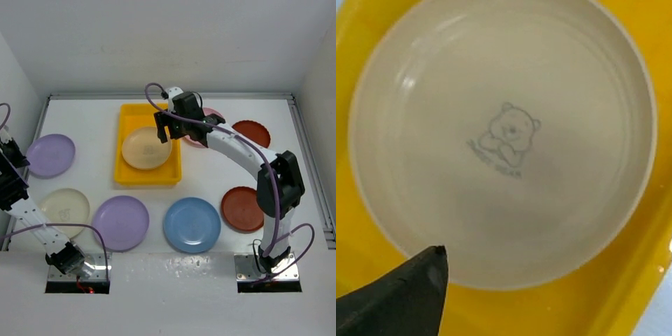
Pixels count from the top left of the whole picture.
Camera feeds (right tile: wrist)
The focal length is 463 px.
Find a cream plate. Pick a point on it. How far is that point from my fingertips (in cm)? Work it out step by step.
Where the fingertips would meet: pixel (560, 257), depth ≈ 14.9 cm
Cream plate: pixel (502, 127), depth ≈ 31.1 cm
Forward = object depth − fingertip depth = 31.1 − 14.9 = 16.2 cm
Right of the fingertips ≈ -4.2 cm
Down from the fingertips ≈ -6.4 cm
Straight-line distance = √(forward² + right² + down²) = √(16.2² + (-4.2)² + (-6.4)²) = 17.9 cm
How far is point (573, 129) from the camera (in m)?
0.304
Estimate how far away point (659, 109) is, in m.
0.310
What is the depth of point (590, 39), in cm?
29.6
